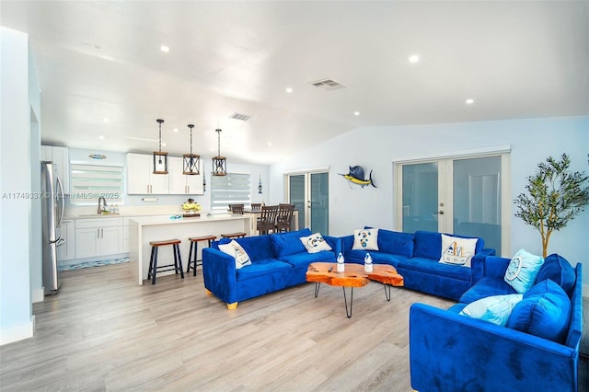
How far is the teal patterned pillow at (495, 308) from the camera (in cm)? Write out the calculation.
Opposite edges: (459, 313), (523, 296)
Actual size ≈ 40.2 cm
Size in pixels = √((523 - 459)² + (313 - 296)²) = 66 px
Focal length ≈ 280 px
Depth = focal length × actual size / size in pixels = 280 × 40.2 / 66 = 170.5 cm
